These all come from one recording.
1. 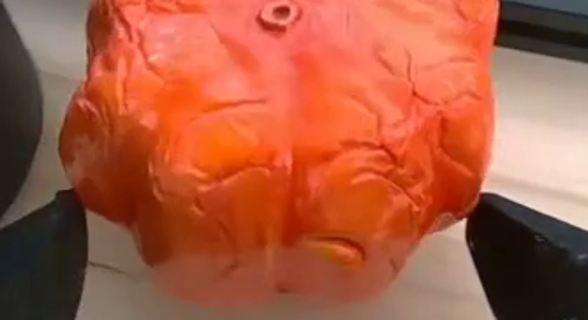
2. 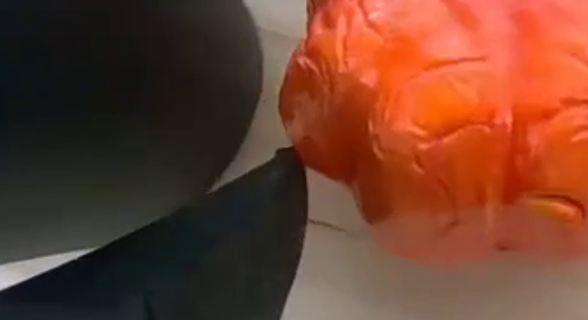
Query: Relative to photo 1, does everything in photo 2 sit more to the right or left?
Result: Right
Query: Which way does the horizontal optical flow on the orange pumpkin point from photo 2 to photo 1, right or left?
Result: Left
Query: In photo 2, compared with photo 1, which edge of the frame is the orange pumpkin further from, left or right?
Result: Left
